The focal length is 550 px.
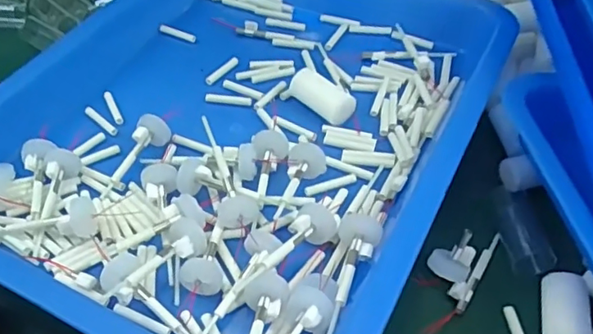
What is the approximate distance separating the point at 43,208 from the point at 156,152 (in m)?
0.075

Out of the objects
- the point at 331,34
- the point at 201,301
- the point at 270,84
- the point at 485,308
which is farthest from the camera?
the point at 331,34

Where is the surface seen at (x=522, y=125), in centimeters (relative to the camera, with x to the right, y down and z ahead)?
(12.2, -2.2, 32.3)

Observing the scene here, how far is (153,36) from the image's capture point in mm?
416

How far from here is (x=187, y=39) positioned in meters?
0.416

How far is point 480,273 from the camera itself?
30.3cm

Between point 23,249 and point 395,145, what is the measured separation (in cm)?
21.8

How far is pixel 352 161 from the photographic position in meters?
0.330

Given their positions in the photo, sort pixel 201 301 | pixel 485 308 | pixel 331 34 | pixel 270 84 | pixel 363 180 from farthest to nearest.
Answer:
pixel 331 34 > pixel 270 84 > pixel 363 180 > pixel 485 308 > pixel 201 301

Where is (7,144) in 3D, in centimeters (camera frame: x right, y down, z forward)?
(-17.3, -1.4, 31.5)

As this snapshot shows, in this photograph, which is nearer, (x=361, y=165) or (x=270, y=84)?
(x=361, y=165)

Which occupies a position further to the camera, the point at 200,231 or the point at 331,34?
the point at 331,34

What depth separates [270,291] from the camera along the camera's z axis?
25.3 cm

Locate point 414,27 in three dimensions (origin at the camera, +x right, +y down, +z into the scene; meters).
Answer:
(0.082, -0.098, 0.419)

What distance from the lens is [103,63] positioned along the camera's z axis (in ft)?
1.247

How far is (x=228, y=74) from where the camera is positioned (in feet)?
1.265

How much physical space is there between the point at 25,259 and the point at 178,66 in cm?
18.1

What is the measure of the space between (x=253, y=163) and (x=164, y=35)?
0.161 meters

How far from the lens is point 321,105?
34.8cm

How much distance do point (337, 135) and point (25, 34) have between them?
281 mm

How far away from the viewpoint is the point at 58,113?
0.339m

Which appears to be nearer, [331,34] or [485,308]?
[485,308]

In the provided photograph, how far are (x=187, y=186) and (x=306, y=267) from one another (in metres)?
0.081
